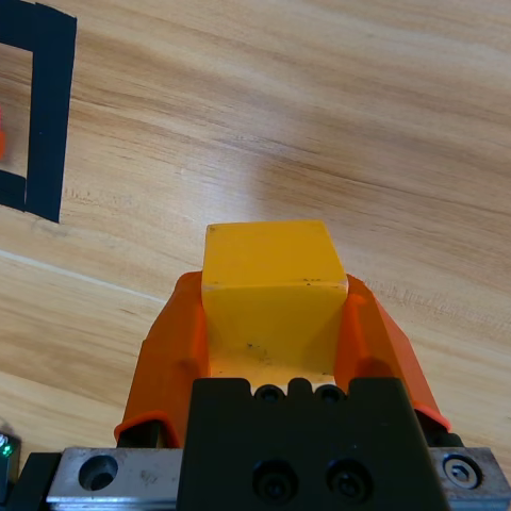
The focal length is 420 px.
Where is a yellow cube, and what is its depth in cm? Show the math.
Pixel: (275, 279)
Edge pixels: (204, 306), (344, 300)
Span in the image = √((344 − 204)² + (306 − 300)²) = 140 px
Real span ≈ 4.1 cm
Depth = focal length × real span / span in the image = 420 × 4.1 / 140 = 12.3 cm
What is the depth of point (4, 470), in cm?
29.9
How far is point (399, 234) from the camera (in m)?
0.208
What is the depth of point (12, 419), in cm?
29.7
